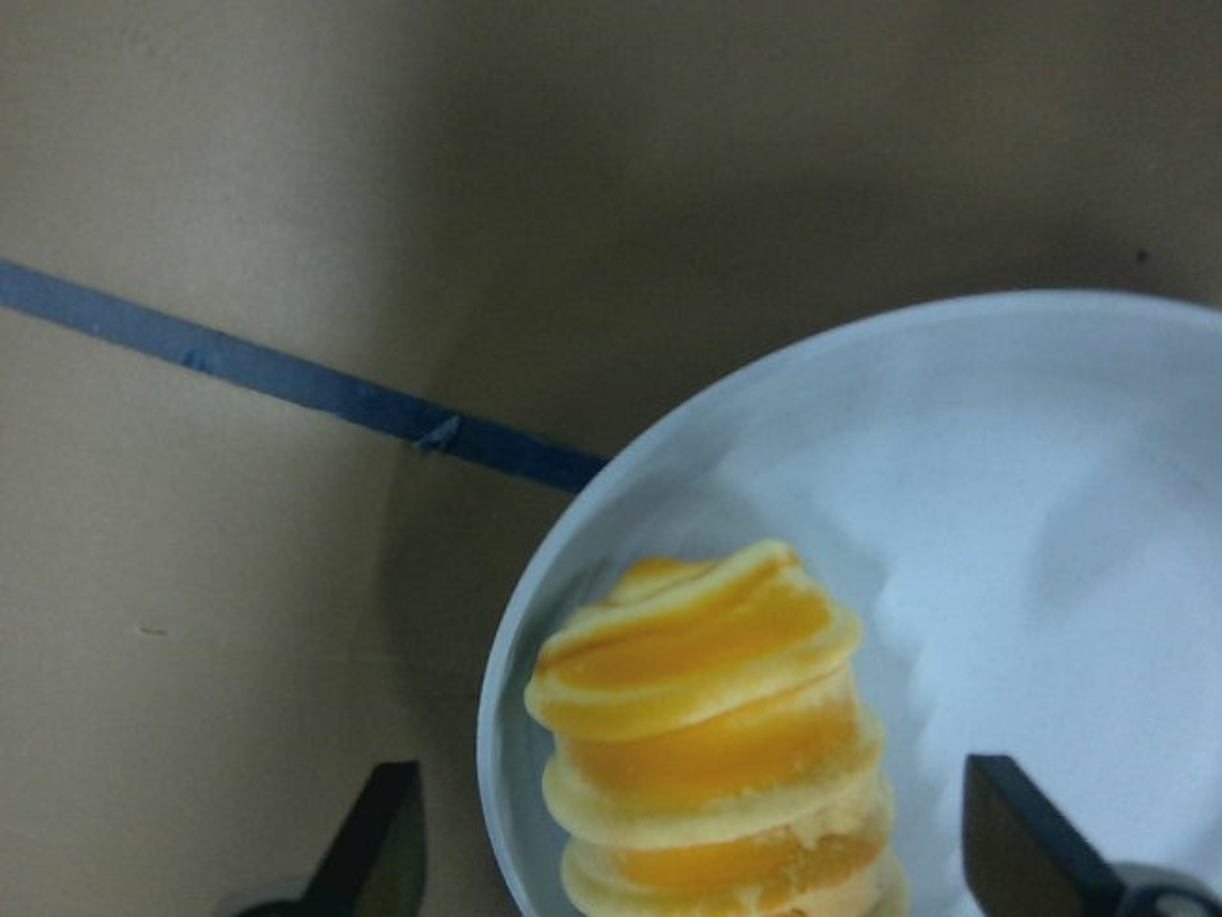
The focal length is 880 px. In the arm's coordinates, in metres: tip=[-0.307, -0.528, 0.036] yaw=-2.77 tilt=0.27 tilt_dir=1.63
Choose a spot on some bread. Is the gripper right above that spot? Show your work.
Bread: at (715, 746)
Going straight down, the gripper lands at: (684, 778)
Error right in the picture ≈ 0.005 m
Error up in the picture ≈ 0.009 m
Picture right, in the arm's axes = (cos(yaw), sin(yaw)) = (cos(-2.77), sin(-2.77)) = (-0.932, -0.363)
Picture up, in the arm's axes = (-sin(yaw), cos(yaw)) = (0.363, -0.932)
Move = error right × picture right + error up × picture up = 0.005 × (-0.932, -0.363) + 0.009 × (0.363, -0.932) = (-0.001, -0.010) m
New position = tip + move = (-0.307, -0.528) + (-0.001, -0.010) = (-0.308, -0.538) m
Distance to move = √((-0.001)² + (-0.010)²) = 0.010 m
Lined up (within 0.02 m)? 0.010 < 0.02, so yes
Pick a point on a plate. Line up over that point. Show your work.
Plate: at (1030, 514)
Going straight down, the gripper lands at: (684, 778)
Error right in the picture ≈ 0.068 m
Error up in the picture ≈ 0.037 m
Picture right, in the arm's axes = (cos(yaw), sin(yaw)) = (cos(-2.77), sin(-2.77)) = (-0.932, -0.363)
Picture up, in the arm's axes = (-sin(yaw), cos(yaw)) = (0.363, -0.932)
Move = error right × picture right + error up × picture up = 0.068 × (-0.932, -0.363) + 0.037 × (0.363, -0.932) = (-0.050, -0.059) m
New position = tip + move = (-0.307, -0.528) + (-0.050, -0.059) = (-0.357, -0.587) m
Distance to move = √((-0.050)² + (-0.059)²) = 0.077 m
Lined up to begin with (within 0.02 m)? 0.077 ≥ 0.02, so no
